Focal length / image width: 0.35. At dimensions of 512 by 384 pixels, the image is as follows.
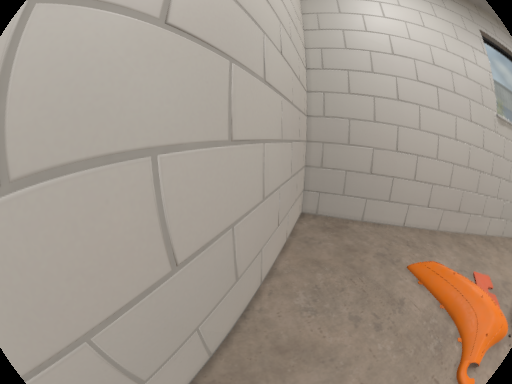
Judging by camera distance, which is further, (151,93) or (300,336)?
(300,336)

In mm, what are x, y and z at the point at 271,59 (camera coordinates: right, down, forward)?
(63, -538, 594)

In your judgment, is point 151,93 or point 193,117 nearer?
point 151,93

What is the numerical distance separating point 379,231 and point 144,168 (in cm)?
164.0

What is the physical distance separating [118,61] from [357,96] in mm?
1610

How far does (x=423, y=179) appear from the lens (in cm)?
111.2

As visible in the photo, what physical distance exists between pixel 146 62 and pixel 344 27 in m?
1.827

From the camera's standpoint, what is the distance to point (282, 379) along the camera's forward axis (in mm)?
355

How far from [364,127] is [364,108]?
0.166 meters

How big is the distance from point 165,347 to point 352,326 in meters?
0.694

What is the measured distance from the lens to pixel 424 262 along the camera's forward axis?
717 millimetres

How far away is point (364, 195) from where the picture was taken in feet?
4.611

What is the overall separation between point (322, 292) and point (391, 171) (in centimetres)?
118.5

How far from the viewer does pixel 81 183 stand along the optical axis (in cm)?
14.1

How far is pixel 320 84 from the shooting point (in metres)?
1.303

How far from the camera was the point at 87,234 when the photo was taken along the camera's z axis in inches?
5.92

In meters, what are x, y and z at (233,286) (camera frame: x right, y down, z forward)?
(-0.076, 0.319, 0.550)

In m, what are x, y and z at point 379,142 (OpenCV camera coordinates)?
(1.039, -0.417, 1.233)

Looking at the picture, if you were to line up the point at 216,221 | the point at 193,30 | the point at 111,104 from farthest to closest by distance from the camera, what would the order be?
1. the point at 216,221
2. the point at 193,30
3. the point at 111,104

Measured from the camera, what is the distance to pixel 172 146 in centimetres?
27.5

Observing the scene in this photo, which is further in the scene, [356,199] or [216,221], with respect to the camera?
[356,199]

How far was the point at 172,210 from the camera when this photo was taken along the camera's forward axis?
292 mm

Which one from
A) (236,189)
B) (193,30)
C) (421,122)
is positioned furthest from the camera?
(421,122)
